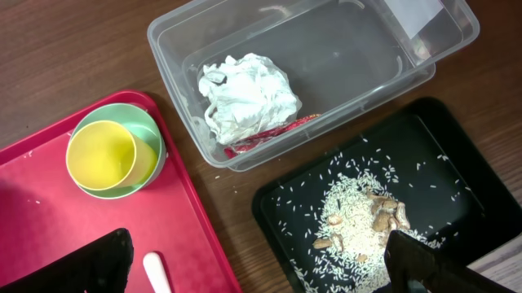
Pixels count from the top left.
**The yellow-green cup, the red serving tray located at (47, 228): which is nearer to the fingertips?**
closer: the yellow-green cup

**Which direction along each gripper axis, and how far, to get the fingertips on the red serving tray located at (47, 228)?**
285 mm left, 177 mm down and 201 mm forward

